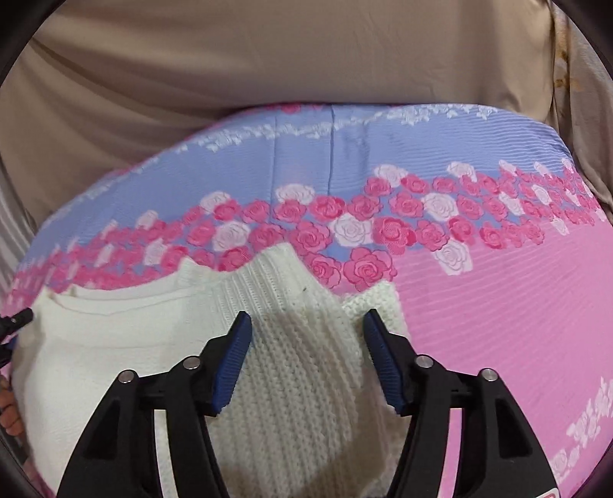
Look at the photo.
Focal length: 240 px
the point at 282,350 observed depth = 11.1 cm
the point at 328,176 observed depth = 23.7 cm
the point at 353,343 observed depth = 10.8 cm
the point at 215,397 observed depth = 6.3 cm
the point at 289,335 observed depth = 11.4 cm
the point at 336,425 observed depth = 8.8 cm
